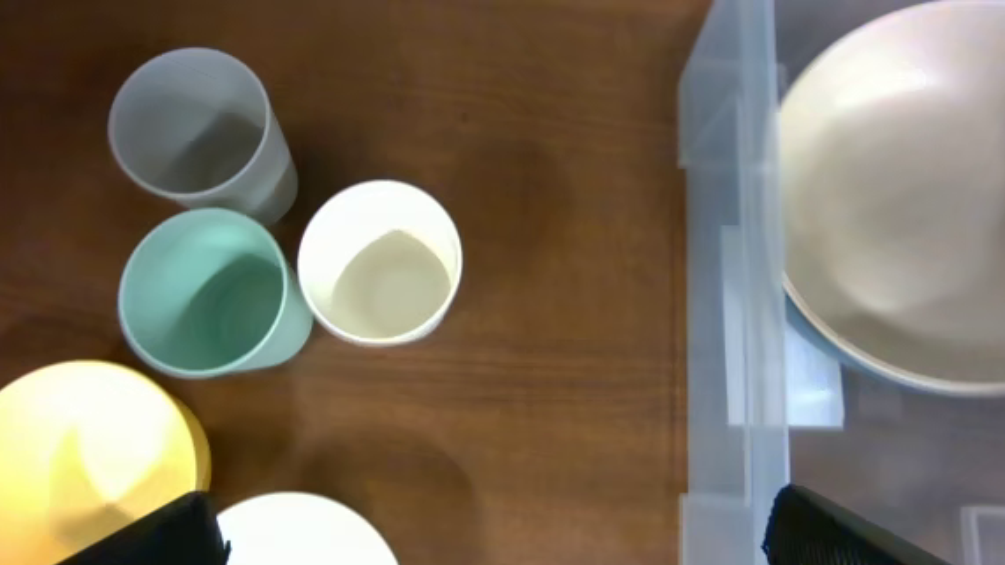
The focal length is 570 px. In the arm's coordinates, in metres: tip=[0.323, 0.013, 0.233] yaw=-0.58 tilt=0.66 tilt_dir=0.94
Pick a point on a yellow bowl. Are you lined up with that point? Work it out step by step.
Yellow bowl: at (80, 451)
Spot straight below the gripper: (485, 460)
Offset right in the image ≈ -0.230 m
Offset up in the image ≈ 0.002 m
Image right, in the arm's axes = (cos(yaw), sin(yaw)) = (cos(-0.58), sin(-0.58)) = (0.836, -0.548)
Image up, in the arm's axes = (-sin(yaw), cos(yaw)) = (0.548, 0.836)
Move = offset right × image right + offset up × image up = -0.230 × (0.836, -0.548) + 0.002 × (0.548, 0.836) = (-0.191, 0.128) m
Target = tip + move = (0.323, 0.013) + (-0.191, 0.128) = (0.132, 0.141) m
Distance to move = √((-0.191)² + 0.128²) = 0.230 m
Lined up (within 0.02 m)? 0.230 ≥ 0.02, so no
